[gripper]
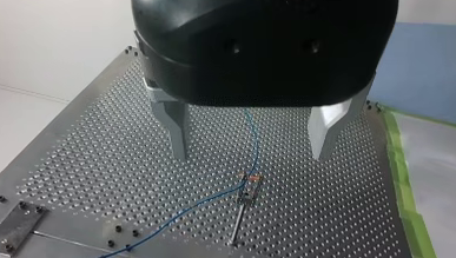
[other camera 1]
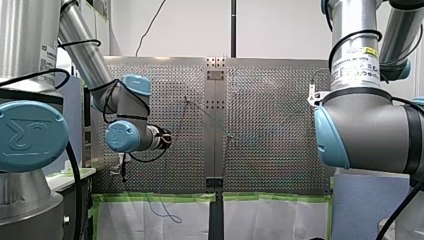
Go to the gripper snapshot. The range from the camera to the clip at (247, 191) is 58.5 centimetres.
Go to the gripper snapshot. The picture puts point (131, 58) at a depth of 110.0 centimetres.
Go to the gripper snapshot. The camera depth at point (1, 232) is 56.6 centimetres.
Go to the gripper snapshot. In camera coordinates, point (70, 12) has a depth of 164.3 centimetres.
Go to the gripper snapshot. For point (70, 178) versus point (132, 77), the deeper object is point (132, 77).
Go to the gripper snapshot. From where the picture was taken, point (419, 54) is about 130.1 centimetres away.
